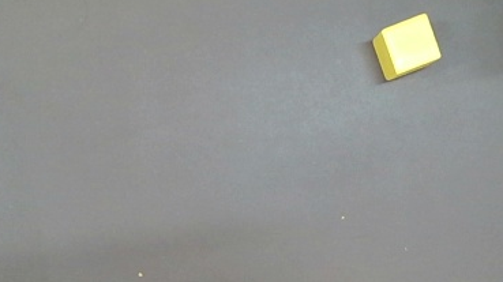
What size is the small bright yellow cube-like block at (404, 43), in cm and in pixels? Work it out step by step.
True size: about 5.2 cm
Edges: (397, 23), (415, 70)
Size in the image = sqrt((415 - 397)^2 + (70 - 23)^2) = 50 px
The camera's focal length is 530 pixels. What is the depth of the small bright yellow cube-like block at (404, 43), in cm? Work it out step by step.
Depth = focal length * true size / size in the image = 530 * 5.2 / 50 = 55.1 cm
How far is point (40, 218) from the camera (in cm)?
62.0
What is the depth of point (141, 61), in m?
0.598
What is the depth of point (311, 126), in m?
0.601
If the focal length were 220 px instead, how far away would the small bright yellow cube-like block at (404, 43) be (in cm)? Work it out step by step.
Depth = focal length * true size / size in the image = 220 * 5.2 / 50 = 22.9 cm
